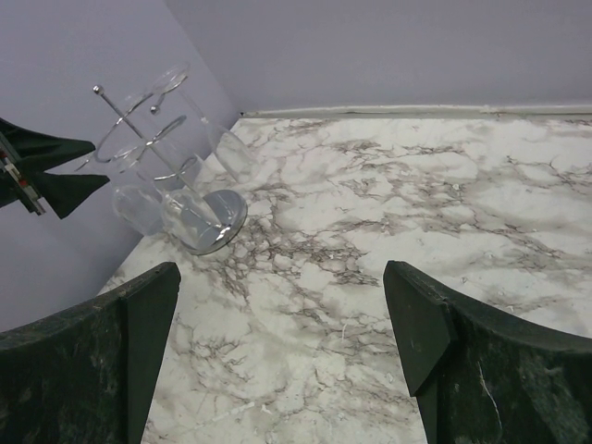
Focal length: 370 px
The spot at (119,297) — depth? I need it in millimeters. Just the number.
103
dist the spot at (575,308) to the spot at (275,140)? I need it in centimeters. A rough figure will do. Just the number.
61
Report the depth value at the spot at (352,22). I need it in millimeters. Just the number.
607
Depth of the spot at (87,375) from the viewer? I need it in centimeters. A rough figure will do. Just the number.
8
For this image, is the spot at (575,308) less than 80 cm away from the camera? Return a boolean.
true
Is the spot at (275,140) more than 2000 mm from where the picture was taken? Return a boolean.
false
